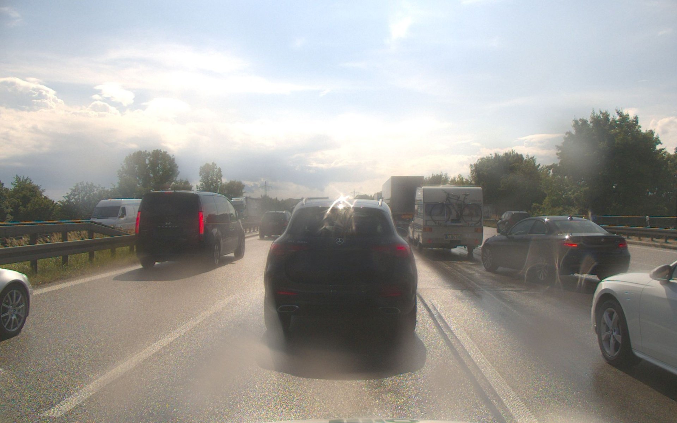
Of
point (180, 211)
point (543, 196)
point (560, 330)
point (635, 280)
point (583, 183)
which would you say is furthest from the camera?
point (543, 196)

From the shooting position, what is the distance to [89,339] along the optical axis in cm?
672

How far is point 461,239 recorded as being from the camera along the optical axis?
65.7ft

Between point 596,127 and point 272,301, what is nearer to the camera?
point 272,301

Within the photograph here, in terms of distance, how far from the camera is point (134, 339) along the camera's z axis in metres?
6.60

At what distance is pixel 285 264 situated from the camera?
247 inches

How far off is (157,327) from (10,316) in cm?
166

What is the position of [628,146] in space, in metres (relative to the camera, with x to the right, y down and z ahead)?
(20.76, -4.26, 41.59)

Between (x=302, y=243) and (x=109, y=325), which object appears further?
(x=109, y=325)

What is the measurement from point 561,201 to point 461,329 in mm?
48151

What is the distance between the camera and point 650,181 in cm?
4151

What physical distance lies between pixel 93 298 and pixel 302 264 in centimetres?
535

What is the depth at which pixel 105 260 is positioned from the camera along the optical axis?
47.9ft

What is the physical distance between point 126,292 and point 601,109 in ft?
145

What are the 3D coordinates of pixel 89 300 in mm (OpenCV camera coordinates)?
(-4211, 1457, 9426)

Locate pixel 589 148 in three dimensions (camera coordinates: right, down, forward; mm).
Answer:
(18540, -4306, 43072)

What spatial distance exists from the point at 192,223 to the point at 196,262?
1.26m

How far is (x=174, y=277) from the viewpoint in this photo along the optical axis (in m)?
12.9

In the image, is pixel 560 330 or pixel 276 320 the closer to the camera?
pixel 276 320

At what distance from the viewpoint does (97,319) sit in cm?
797

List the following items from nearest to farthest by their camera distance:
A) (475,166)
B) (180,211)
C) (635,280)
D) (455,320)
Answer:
(635,280) < (455,320) < (180,211) < (475,166)

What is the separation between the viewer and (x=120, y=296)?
10154 mm

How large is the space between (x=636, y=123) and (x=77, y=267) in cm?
4190
